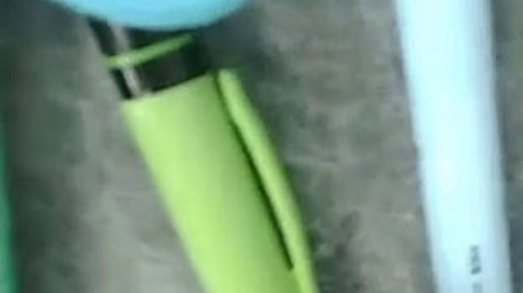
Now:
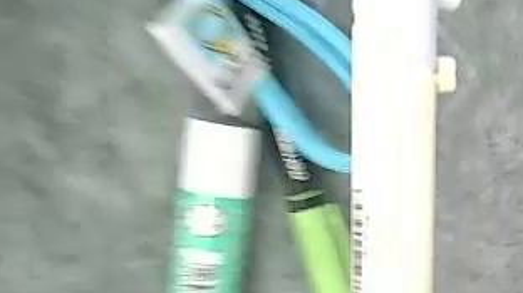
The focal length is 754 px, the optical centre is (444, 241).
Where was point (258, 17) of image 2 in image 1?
out of view
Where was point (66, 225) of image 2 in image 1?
out of view
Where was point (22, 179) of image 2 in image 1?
out of view
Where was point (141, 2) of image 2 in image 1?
out of view
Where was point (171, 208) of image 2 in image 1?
out of view
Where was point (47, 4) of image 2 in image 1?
out of view
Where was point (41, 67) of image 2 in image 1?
out of view
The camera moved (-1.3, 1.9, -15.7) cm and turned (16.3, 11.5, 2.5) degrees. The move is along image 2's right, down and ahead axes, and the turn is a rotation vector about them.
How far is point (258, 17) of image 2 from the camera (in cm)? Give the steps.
Same point in image 1: out of view, so can't triangulate
Depth by eye ≈ 23.2 cm
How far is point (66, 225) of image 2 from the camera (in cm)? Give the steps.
Same point in image 1: out of view, so can't triangulate
Depth by eye ≈ 24.2 cm
